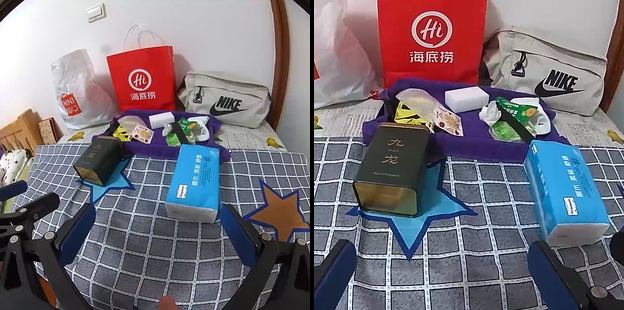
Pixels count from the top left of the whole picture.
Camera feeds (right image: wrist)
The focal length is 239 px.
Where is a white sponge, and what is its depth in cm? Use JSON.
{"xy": [466, 99], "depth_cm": 46.6}
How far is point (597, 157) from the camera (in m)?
0.410
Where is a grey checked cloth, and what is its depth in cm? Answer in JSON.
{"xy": [446, 297], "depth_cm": 23.9}
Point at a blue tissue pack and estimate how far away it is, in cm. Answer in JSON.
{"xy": [564, 193], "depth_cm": 27.7}
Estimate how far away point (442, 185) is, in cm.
34.9
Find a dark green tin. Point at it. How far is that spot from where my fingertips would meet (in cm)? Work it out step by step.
Where the fingertips would meet: at (441, 239), depth ≈ 13.1 cm
Dark green tin: at (391, 170), depth ≈ 28.1 cm
Ahead = object depth − fingertip depth = 28.1 − 13.1 = 15.0 cm
Right of the fingertips ≈ -6.0 cm
Down from the fingertips ≈ -4.4 cm
Distance = √(ahead² + right² + down²) = √(15.0² + (-6.0)² + (-4.4)²) = 16.7 cm
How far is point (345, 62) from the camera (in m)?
0.414
